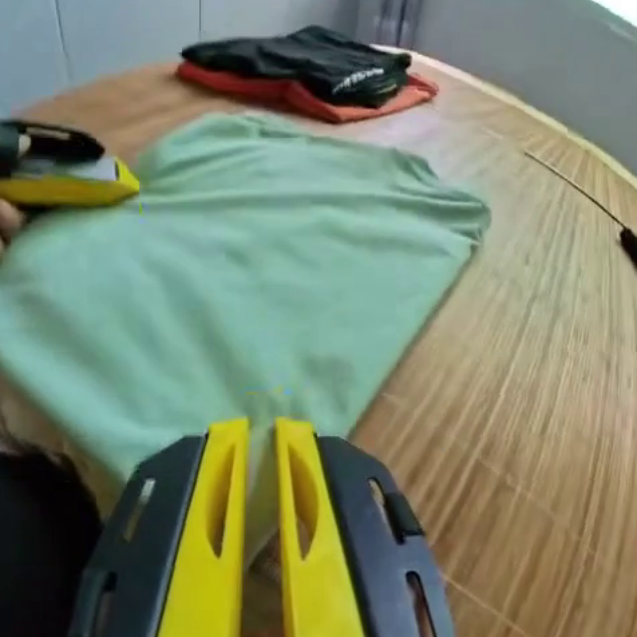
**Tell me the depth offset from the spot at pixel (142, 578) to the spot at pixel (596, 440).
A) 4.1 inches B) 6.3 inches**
B) 6.3 inches

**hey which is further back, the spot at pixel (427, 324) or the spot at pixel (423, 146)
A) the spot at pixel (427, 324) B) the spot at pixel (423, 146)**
B) the spot at pixel (423, 146)

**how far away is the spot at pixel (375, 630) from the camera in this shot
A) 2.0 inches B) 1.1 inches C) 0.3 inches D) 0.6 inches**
A) 2.0 inches

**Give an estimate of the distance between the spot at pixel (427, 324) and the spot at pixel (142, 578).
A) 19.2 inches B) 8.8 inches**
B) 8.8 inches

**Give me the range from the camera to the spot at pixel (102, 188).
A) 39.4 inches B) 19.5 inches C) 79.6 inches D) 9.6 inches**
D) 9.6 inches

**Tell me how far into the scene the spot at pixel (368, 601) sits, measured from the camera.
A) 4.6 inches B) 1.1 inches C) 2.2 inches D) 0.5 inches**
C) 2.2 inches

